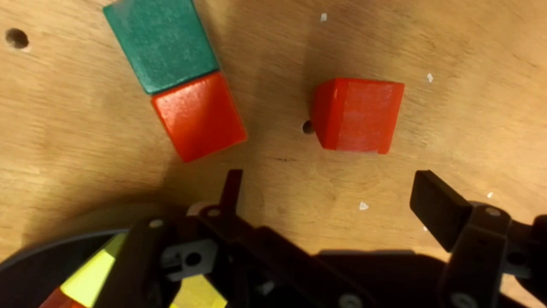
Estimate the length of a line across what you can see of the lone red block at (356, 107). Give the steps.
True size: about 3.7 cm
Edge pixels: (352, 151), (359, 78)
Apparent size = sqrt((359 - 352)^2 + (151 - 78)^2) = 73 px
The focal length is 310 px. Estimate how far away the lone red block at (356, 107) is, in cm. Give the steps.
Distance = focal length * true size / apparent size = 310 * 3.7 / 73 = 15.7 cm
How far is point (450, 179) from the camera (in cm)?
23.8
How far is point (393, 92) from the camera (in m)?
0.157
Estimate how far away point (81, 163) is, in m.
0.179
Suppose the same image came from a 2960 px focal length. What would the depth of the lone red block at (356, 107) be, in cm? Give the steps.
Distance = focal length * true size / apparent size = 2960 * 3.7 / 73 = 150.0 cm
